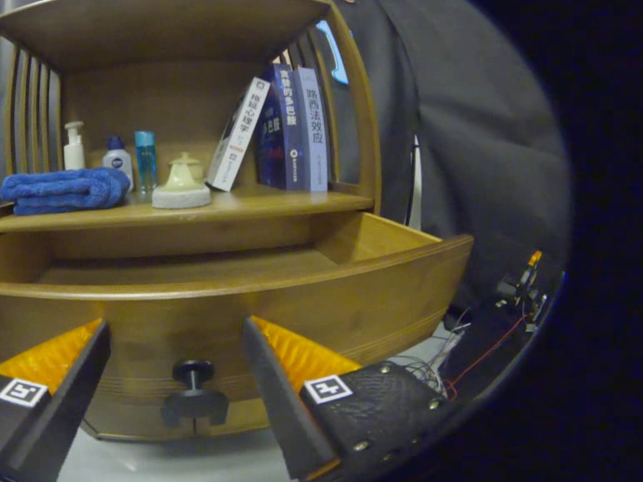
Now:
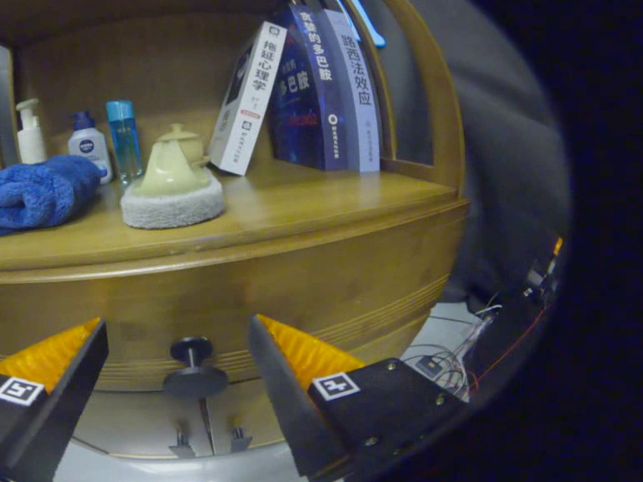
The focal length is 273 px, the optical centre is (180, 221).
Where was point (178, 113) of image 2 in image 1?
[187, 143]
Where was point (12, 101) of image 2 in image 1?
[59, 120]
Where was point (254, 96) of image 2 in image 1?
[240, 135]
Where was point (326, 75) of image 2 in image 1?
[292, 120]
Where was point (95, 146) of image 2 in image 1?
[123, 163]
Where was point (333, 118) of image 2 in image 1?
[294, 153]
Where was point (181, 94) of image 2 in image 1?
[191, 128]
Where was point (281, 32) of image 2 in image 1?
[266, 86]
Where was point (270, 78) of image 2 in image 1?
[252, 123]
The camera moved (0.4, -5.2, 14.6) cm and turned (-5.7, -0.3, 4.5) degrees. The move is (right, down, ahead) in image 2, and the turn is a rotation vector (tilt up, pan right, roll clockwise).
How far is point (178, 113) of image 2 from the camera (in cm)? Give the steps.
Match in image 1: (187, 143)
Lens distortion: too large to triangulate
Estimated depth ~ 45.6 cm
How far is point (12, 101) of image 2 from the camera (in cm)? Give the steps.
Match in image 1: (59, 120)
Lens distortion: too large to triangulate
Estimated depth ~ 39.7 cm
